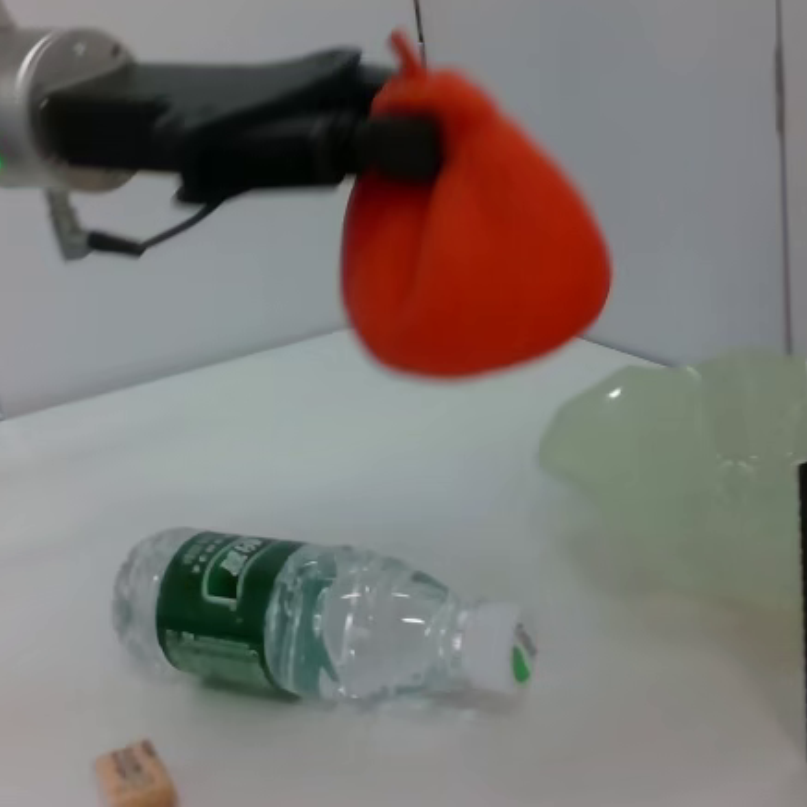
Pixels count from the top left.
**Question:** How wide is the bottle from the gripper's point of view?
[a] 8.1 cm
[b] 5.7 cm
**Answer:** b

